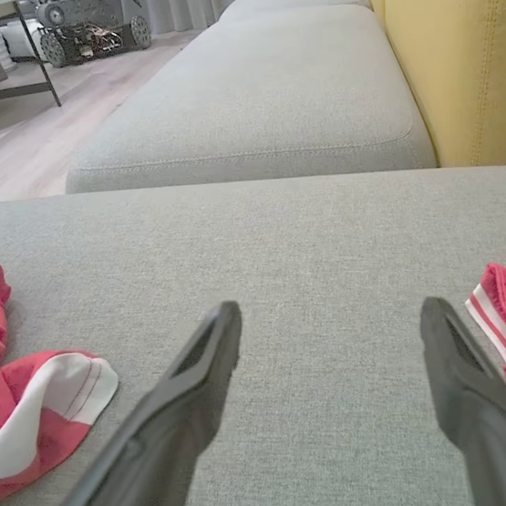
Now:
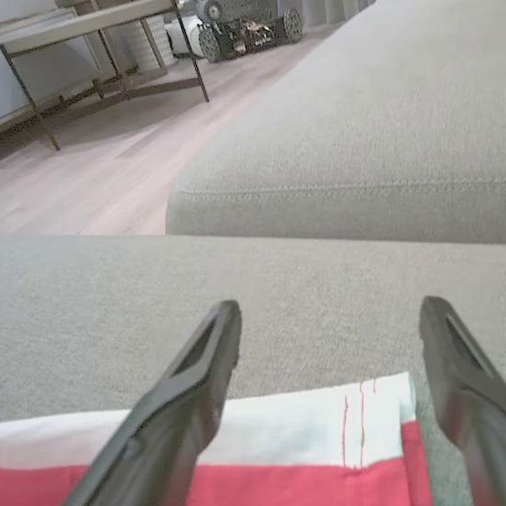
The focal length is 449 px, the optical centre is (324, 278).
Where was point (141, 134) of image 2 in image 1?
out of view
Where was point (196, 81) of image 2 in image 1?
[45, 86]
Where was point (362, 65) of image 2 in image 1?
[212, 75]
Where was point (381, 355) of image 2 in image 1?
[230, 212]
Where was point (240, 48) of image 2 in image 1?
[87, 53]
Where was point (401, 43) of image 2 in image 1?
[240, 59]
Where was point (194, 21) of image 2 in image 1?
[34, 24]
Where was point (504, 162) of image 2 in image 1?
[305, 138]
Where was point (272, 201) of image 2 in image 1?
[155, 170]
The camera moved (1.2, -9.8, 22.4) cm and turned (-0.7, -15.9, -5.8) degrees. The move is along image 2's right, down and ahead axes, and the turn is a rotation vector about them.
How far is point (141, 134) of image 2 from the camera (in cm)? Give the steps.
Same point in image 1: out of view, so can't triangulate
Estimated depth ~ 192.7 cm
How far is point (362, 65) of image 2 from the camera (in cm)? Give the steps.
Same point in image 1: (212, 75)
Lens distortion: small
Without the rotation = (212, 75) rotated by (0.7, 15.9, 5.8) degrees = (359, 69)
Parallax in y = 69 - 65 = 4 px, too small to triangulate
Estimated depth ~ 62.8 cm
